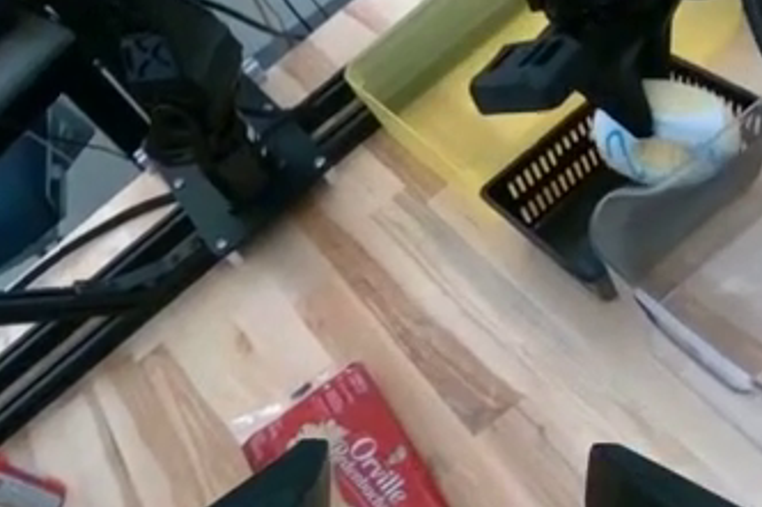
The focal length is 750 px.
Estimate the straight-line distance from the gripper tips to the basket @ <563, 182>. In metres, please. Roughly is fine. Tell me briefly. Something like 0.44 m.
